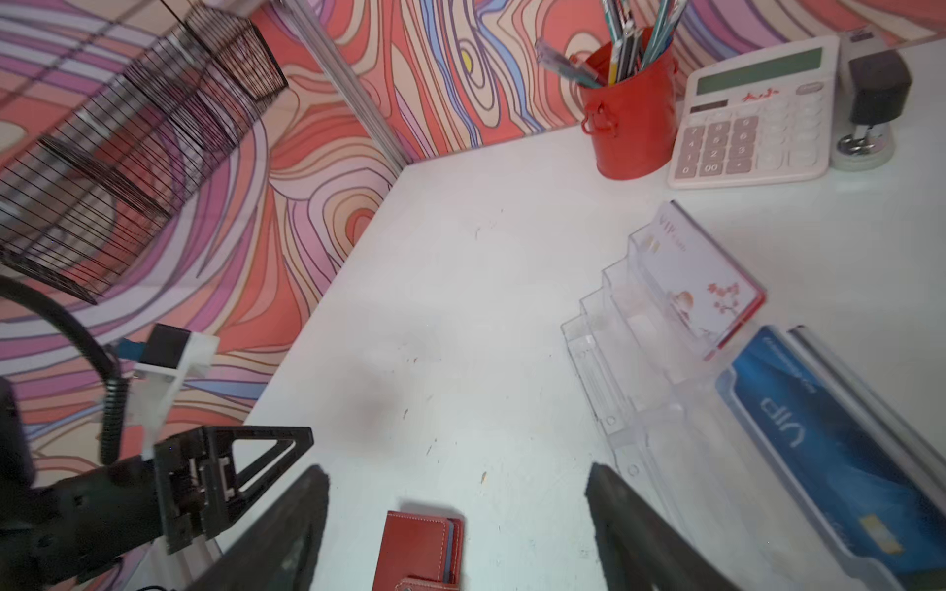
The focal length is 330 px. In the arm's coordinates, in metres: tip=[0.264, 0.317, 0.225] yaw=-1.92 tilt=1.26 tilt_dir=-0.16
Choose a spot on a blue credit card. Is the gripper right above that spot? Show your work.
Blue credit card: at (828, 449)
Where the gripper would land: (605, 559)
Offset right in the image ≈ 0.116 m
Offset up in the image ≈ 0.019 m
Image right, in the arm's axes = (cos(yaw), sin(yaw)) = (cos(-1.92), sin(-1.92)) = (-0.342, -0.940)
Image up, in the arm's axes = (-sin(yaw), cos(yaw)) = (0.940, -0.342)
Move = offset right × image right + offset up × image up = 0.116 × (-0.342, -0.940) + 0.019 × (0.940, -0.342) = (-0.022, -0.116) m
New position = tip + move = (0.264, 0.317) + (-0.022, -0.116) = (0.242, 0.201) m
Distance to move = √((-0.022)² + (-0.116)²) = 0.118 m
Lined up (within 0.02 m)? 0.118 ≥ 0.02, so no
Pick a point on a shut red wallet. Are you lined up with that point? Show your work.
Shut red wallet: at (416, 550)
Where the gripper would land: (605, 559)
Offset right in the image ≈ -0.147 m
Offset up in the image ≈ 0.012 m
Image right, in the arm's axes = (cos(yaw), sin(yaw)) = (cos(-1.92), sin(-1.92)) = (-0.342, -0.940)
Image up, in the arm's axes = (-sin(yaw), cos(yaw)) = (0.940, -0.342)
Move = offset right × image right + offset up × image up = -0.147 × (-0.342, -0.940) + 0.012 × (0.940, -0.342) = (0.062, 0.134) m
New position = tip + move = (0.264, 0.317) + (0.062, 0.134) = (0.326, 0.451) m
Distance to move = √(0.062² + 0.134²) = 0.148 m
Lined up (within 0.02 m)? 0.148 ≥ 0.02, so no
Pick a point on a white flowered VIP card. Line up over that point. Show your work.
White flowered VIP card: at (701, 276)
Where the gripper would land: (605, 559)
Offset right in the image ≈ 0.112 m
Offset up in the image ≈ 0.112 m
Image right, in the arm's axes = (cos(yaw), sin(yaw)) = (cos(-1.92), sin(-1.92)) = (-0.342, -0.940)
Image up, in the arm's axes = (-sin(yaw), cos(yaw)) = (0.940, -0.342)
Move = offset right × image right + offset up × image up = 0.112 × (-0.342, -0.940) + 0.112 × (0.940, -0.342) = (0.067, -0.144) m
New position = tip + move = (0.264, 0.317) + (0.067, -0.144) = (0.331, 0.173) m
Distance to move = √(0.067² + (-0.144)²) = 0.159 m
Lined up before the move (within 0.02 m)? 0.159 ≥ 0.02, so no
